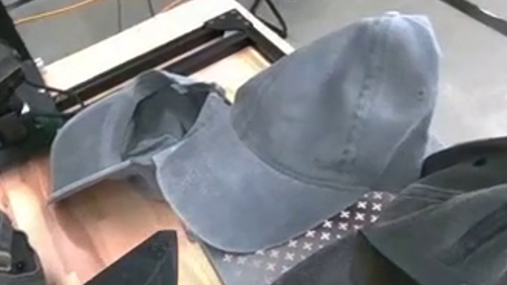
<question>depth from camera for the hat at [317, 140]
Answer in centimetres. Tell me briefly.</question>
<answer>Around 36.7 centimetres.</answer>
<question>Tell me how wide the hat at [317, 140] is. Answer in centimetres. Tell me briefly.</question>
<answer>Best guess: 12.1 centimetres.</answer>
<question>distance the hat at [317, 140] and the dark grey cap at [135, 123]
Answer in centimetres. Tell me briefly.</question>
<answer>Approximately 36.9 centimetres.</answer>
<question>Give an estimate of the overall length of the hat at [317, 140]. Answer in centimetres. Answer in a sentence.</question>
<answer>I'd say 21.1 centimetres.</answer>
